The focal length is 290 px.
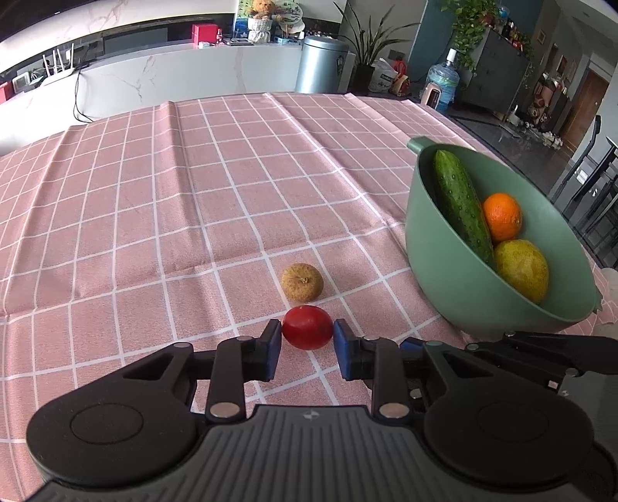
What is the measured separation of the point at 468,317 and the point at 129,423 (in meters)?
0.186

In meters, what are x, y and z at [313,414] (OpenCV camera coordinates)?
(0.001, 0.034, 0.057)

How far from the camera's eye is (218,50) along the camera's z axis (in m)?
1.164

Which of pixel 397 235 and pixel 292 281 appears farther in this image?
pixel 397 235

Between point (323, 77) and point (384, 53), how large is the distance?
1.005 metres

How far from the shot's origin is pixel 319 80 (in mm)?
1347

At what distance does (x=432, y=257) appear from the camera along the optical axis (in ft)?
0.563

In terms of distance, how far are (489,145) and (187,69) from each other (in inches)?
85.27

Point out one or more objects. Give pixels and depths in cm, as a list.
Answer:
- brown rough-skinned fruit (302,282): 18.0 cm
- yellow-green fruit (522,270): 18.7 cm
- cucumber (460,201): 20.6 cm
- green bowl (433,247): 16.8 cm
- small red fruit (307,327): 14.7 cm
- pink checked tablecloth (174,193): 23.9 cm

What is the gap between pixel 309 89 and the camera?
139.9 cm

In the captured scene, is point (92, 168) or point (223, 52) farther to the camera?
point (223, 52)

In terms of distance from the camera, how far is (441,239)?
156mm

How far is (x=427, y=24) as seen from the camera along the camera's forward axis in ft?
5.543

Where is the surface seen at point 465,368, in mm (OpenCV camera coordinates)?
(49, 35, 77)

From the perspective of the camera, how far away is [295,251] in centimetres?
22.2

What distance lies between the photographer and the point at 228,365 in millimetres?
83

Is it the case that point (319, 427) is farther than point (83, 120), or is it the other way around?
point (83, 120)

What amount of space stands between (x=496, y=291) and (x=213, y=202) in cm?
22.6
